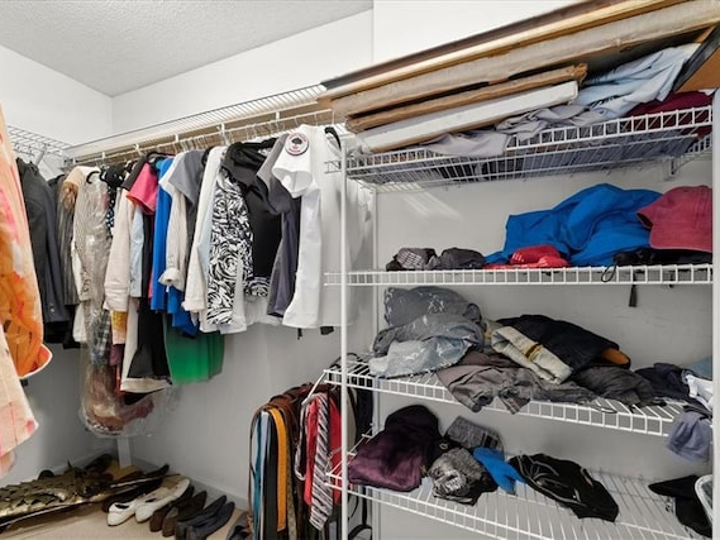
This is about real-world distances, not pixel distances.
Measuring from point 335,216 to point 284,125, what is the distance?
62 cm

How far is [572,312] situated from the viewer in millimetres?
1078

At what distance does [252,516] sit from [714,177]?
1.60 m

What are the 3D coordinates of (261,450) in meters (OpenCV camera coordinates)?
(-0.35, 0.64, 1.19)

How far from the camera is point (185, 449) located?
187 cm

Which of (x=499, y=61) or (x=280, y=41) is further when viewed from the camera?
(x=280, y=41)

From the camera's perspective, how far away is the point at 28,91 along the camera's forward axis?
1.77 metres

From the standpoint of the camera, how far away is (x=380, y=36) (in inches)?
50.2

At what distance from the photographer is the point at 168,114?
1914 millimetres

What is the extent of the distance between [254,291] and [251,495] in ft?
2.42

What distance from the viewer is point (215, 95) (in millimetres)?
1785

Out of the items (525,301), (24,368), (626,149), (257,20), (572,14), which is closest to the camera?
(24,368)

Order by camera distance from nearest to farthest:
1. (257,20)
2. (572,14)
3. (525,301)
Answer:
(572,14), (525,301), (257,20)

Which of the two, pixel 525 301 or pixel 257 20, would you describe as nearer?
pixel 525 301

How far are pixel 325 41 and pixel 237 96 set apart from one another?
53 centimetres

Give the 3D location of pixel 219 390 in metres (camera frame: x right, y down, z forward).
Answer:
(-0.74, 0.63, 1.77)

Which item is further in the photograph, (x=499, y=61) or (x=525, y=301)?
(x=525, y=301)

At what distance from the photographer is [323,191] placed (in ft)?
3.62

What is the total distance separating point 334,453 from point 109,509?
1.29 m

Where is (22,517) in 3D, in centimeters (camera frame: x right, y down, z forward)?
(-150, 110, 150)

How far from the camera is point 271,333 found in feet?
5.39

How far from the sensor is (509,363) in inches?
35.9

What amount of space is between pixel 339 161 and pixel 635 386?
0.96 metres
